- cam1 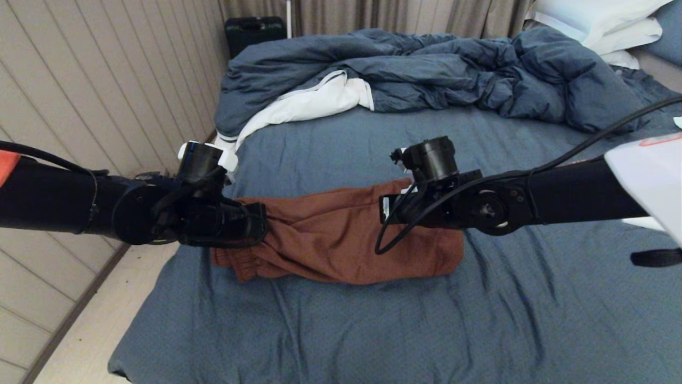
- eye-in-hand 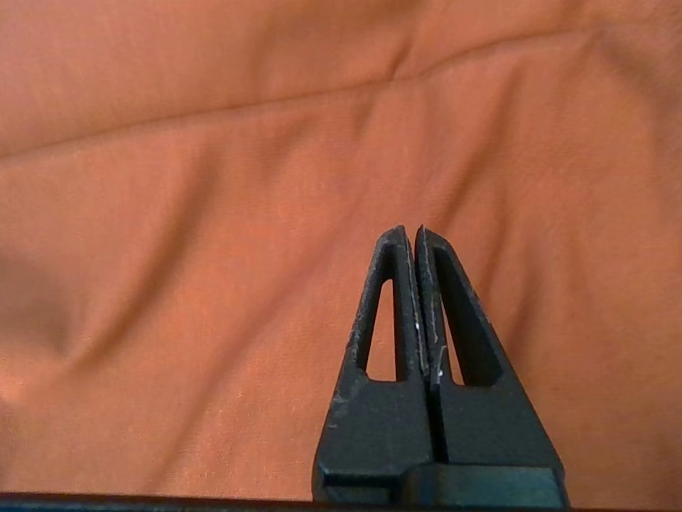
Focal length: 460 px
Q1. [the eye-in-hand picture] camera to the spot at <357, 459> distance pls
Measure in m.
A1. 0.071 metres

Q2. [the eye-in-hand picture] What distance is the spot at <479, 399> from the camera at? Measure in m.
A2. 0.078 metres

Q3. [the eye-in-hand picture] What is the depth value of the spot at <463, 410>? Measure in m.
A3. 0.076 metres

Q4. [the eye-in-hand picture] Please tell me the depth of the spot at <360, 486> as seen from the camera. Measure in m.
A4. 0.070 metres

